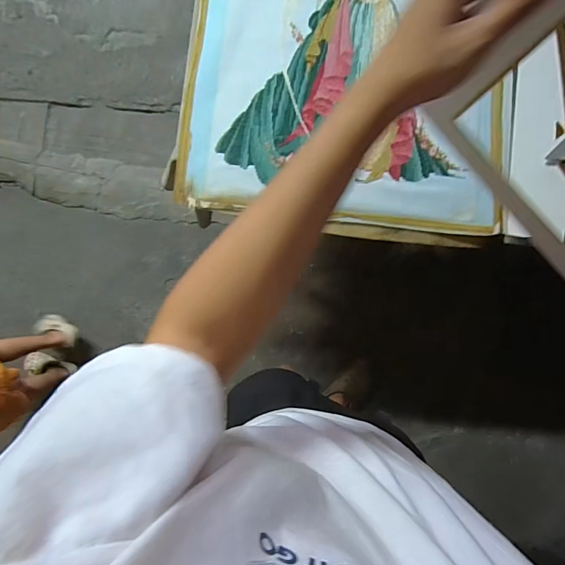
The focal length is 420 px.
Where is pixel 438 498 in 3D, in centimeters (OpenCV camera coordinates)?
(15.4, 21.1, 39.4)

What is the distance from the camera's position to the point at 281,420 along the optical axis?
1.641 feet

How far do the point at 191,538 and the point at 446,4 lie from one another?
33.9 cm

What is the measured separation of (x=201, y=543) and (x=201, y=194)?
603 millimetres

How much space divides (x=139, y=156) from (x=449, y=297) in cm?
119.3

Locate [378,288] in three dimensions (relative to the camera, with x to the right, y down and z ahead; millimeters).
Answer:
(354, 26, 1500)

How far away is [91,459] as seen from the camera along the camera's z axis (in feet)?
0.652

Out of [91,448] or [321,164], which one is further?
[321,164]

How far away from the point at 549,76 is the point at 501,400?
1034 mm

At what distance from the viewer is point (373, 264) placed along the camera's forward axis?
1.494 metres

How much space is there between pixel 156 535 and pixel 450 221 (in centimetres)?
67.4

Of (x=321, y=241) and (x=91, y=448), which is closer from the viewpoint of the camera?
(x=91, y=448)

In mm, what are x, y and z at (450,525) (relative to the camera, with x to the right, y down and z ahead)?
(152, 219, 361)

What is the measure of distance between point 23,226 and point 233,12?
1135 millimetres

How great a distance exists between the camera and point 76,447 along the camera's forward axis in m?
0.200

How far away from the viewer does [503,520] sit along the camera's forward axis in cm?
135.0

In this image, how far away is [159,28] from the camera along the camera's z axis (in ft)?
4.960

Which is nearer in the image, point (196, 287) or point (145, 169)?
point (196, 287)

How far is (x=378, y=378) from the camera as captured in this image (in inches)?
58.76

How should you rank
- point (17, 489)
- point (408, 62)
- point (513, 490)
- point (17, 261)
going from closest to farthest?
point (17, 489), point (408, 62), point (513, 490), point (17, 261)

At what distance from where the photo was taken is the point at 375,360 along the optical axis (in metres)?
1.503

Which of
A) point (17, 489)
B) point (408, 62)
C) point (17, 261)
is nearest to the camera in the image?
point (17, 489)

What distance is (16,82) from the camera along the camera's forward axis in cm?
160.0
